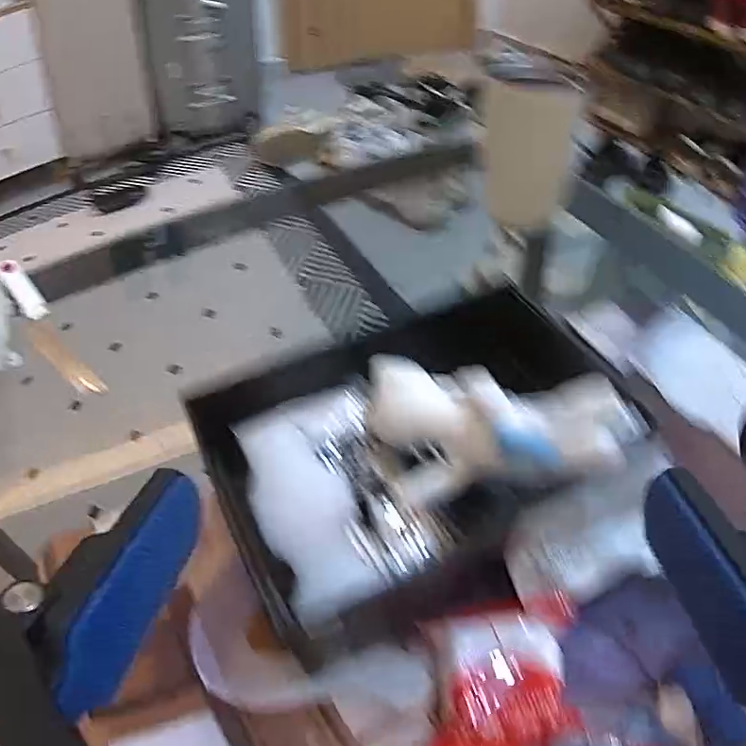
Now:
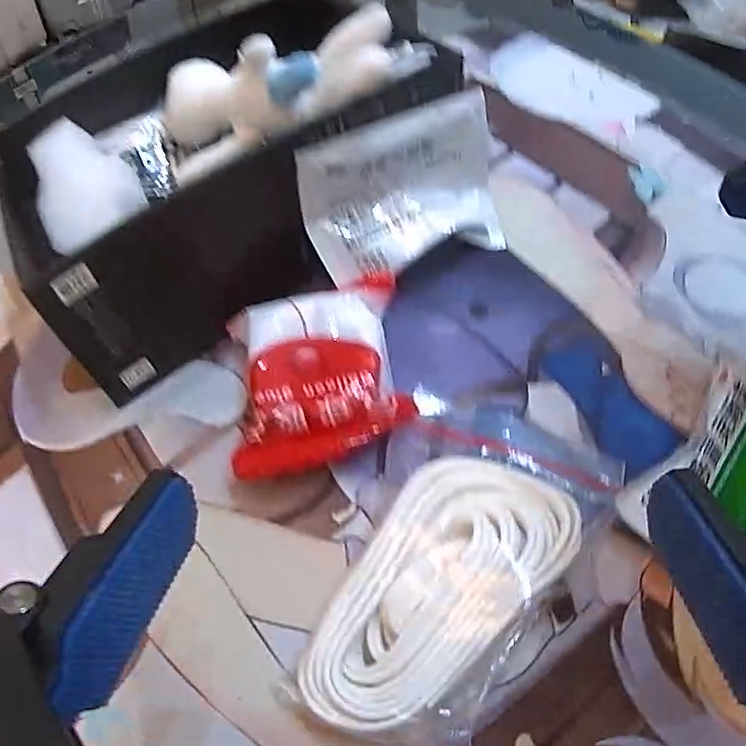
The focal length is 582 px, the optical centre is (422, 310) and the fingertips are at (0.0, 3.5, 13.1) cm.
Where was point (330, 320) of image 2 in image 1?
[522, 643]
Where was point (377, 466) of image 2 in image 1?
out of view
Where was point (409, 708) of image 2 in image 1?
out of view
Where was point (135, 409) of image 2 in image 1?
[326, 681]
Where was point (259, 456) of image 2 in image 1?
out of view
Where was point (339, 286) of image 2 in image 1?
[525, 606]
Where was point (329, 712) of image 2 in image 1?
out of view
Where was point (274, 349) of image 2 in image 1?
[474, 666]
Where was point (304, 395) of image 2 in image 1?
[502, 710]
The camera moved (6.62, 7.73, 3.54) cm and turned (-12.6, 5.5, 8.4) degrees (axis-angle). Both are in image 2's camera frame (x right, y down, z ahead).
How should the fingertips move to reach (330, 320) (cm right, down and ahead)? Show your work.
In image 1: (522, 643)
Lens distortion: too large to triangulate
Depth by eye ≈ 19.5 cm
Right of the camera = (x - centre x) × depth / focal length = (330 - 422) × 19.5 / 582 = -3.1 cm
Down from the camera = (y - centre y) × depth / focal length = (320 - 310) × 19.5 / 582 = 0.3 cm
From the fingertips = (right, down, depth) - fingertips = (-3.1, 0.3, 19.5) - (0.0, 3.5, 13.1) = (-3.1, -3.2, 6.4) cm
Would the fingertips close on that exact spot? no
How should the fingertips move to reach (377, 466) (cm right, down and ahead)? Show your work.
In image 1: out of view, so can't triangulate
Depth by eye ≈ 18.5 cm
Right of the camera ≈ -1.5 cm
Down from the camera ≈ 5.1 cm
From the fingertips = (right, down, depth) - fingertips = (-1.5, 5.1, 18.5) - (0.0, 3.5, 13.1) = (-1.5, 1.6, 5.4) cm
Would the fingertips close on that exact spot? no
